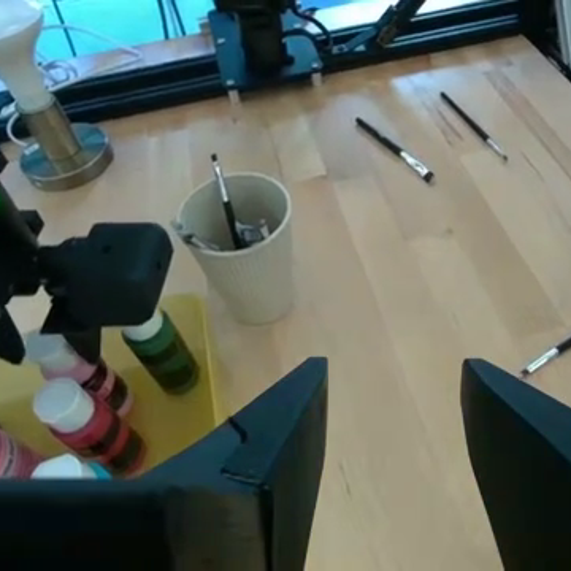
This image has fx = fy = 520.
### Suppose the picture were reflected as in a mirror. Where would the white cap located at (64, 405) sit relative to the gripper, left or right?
right

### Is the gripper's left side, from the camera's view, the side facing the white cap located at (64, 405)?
yes

